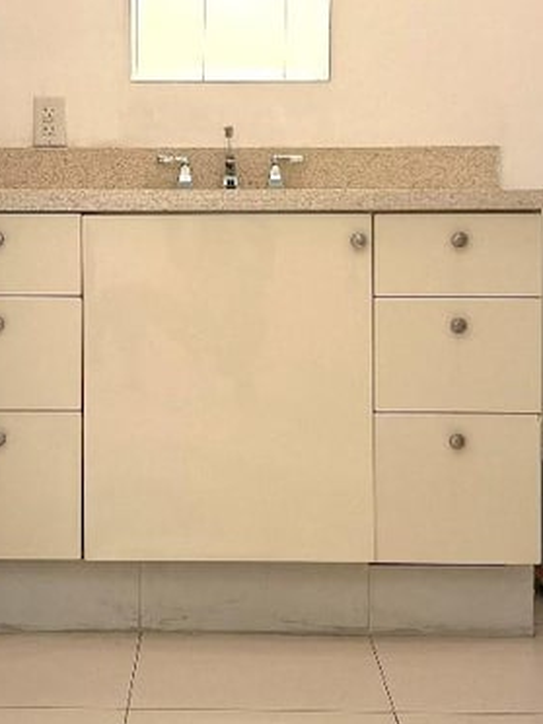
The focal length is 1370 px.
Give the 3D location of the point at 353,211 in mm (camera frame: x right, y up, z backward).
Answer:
(160, 295, -2678)

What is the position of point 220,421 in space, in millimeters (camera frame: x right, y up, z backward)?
(-100, -115, -2720)

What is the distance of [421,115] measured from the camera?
10.8ft

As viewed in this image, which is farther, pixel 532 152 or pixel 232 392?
pixel 532 152

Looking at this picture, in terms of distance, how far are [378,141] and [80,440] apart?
1089 mm

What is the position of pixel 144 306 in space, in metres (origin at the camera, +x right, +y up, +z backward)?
(-0.25, 0.11, -2.69)

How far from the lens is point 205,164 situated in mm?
3250

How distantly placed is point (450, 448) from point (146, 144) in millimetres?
1075

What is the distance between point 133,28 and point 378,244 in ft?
3.09

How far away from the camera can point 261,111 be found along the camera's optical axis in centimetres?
326

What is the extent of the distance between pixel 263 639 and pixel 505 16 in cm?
156

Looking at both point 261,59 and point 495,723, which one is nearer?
point 495,723

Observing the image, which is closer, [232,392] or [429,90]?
[232,392]

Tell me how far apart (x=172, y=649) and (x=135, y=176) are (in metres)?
1.13

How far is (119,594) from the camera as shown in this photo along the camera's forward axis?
9.29 ft

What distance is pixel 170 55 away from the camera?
10.6ft

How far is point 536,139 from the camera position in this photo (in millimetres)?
3302

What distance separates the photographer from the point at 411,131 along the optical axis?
3283mm

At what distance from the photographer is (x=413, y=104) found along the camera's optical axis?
10.8 feet

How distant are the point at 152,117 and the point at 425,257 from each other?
889mm

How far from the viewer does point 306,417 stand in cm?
272
